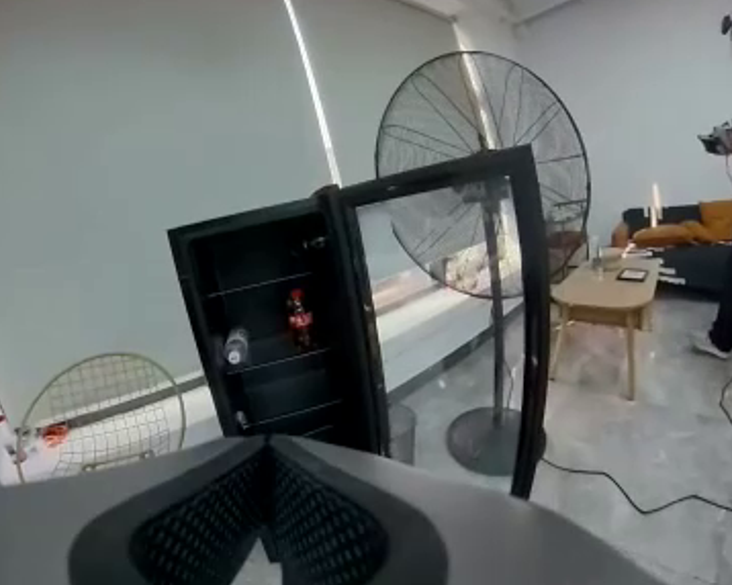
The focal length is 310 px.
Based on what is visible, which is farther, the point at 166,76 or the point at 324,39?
the point at 324,39

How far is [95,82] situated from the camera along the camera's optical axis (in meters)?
0.706

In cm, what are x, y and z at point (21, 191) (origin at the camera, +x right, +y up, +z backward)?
(-115.0, 36.9, -59.3)

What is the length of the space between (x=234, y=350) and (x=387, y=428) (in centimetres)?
41.7

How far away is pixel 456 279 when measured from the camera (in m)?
0.600

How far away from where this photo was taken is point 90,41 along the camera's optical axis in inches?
26.04

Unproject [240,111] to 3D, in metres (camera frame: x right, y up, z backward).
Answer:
(-0.474, 0.756, -1.074)

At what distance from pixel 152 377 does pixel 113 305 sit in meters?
0.313

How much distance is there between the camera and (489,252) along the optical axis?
0.540m

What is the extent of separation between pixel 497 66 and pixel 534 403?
2.969 ft

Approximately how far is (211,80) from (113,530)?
56.20 inches

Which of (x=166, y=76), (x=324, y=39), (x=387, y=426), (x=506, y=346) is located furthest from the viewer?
(x=324, y=39)

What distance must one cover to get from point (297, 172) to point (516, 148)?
3.282 ft

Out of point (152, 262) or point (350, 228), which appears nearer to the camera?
point (350, 228)

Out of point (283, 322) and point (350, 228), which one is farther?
point (283, 322)

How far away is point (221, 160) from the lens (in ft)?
3.440

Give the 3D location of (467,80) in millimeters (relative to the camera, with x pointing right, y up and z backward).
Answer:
(330, 606, -828)

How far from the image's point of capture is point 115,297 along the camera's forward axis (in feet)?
2.774

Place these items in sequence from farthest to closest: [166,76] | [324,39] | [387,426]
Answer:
[324,39] → [166,76] → [387,426]

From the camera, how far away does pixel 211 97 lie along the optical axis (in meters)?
0.995

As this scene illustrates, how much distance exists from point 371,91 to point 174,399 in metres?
1.727

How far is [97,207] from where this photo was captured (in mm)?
779

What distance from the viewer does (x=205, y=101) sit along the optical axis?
983 millimetres
